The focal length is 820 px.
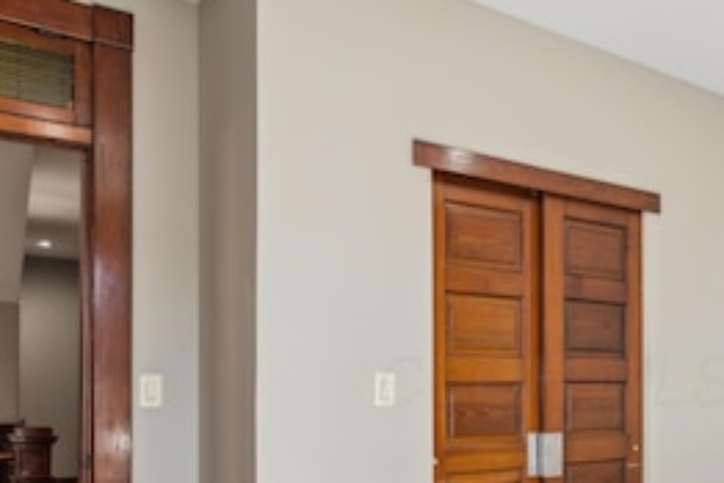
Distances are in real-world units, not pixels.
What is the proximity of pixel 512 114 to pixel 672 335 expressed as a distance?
50.2 inches

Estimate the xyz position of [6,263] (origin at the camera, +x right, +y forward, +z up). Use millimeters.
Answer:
(-1948, 5322, -181)

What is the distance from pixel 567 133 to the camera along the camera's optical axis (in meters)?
3.48

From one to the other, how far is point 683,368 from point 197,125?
2.33 meters

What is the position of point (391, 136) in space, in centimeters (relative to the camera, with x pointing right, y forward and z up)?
(13, 310, 36)

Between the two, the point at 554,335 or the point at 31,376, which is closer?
the point at 554,335

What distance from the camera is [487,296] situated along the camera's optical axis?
327 centimetres

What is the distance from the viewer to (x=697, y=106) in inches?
153

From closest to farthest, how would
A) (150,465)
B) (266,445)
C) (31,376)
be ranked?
1. (266,445)
2. (150,465)
3. (31,376)

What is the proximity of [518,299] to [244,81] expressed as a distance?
1.29 m

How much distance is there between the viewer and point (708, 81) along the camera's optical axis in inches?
151

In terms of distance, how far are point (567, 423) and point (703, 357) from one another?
2.84 feet

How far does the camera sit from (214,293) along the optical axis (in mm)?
3217

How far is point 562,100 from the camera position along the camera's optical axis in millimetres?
3493

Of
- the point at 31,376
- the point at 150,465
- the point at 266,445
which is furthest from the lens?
the point at 31,376

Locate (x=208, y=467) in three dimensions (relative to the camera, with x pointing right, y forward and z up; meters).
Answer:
(-0.55, 3.17, -0.86)

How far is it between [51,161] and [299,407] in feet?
11.2

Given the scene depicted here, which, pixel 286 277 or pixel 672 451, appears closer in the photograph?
pixel 286 277

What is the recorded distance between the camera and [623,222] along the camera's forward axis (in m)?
3.62

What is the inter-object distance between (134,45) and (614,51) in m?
1.92

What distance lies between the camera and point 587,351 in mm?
3446

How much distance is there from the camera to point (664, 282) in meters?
3.65
